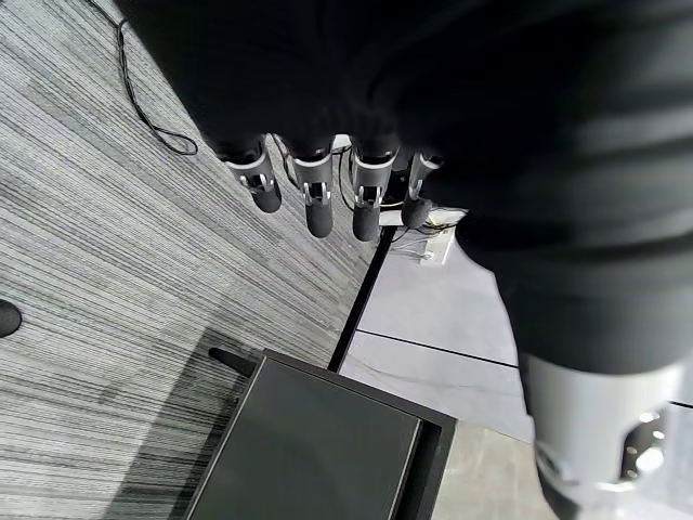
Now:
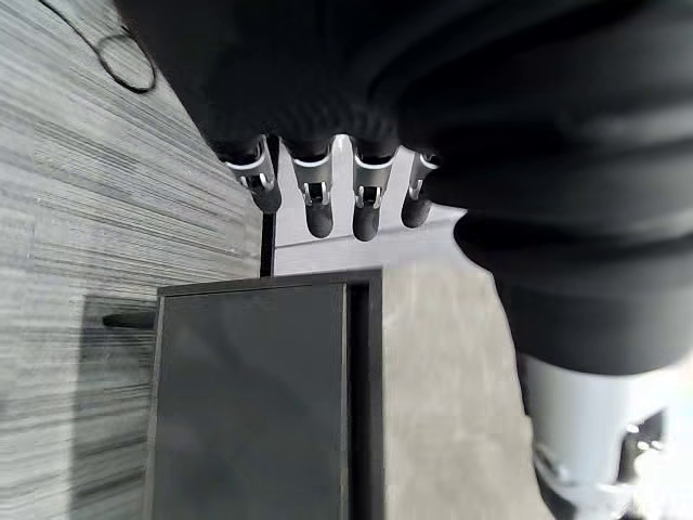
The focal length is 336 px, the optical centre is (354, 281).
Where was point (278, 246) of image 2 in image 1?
[360, 329]
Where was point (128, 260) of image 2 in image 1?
[245, 309]
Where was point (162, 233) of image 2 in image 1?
[277, 294]
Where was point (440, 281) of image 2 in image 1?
[507, 457]
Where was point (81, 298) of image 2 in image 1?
[203, 328]
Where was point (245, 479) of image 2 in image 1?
out of view
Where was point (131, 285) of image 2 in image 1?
[239, 328]
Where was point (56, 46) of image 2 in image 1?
hidden
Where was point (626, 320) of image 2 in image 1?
on the gripper
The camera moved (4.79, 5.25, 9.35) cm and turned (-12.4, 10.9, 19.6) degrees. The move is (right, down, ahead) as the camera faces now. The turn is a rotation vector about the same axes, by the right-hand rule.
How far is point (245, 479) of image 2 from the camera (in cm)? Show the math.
Match in image 1: out of view, so can't triangulate
Depth ≈ 41.4 cm
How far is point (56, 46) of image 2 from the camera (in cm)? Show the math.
Match in image 1: hidden, so can't triangulate
Depth ≈ 59.9 cm
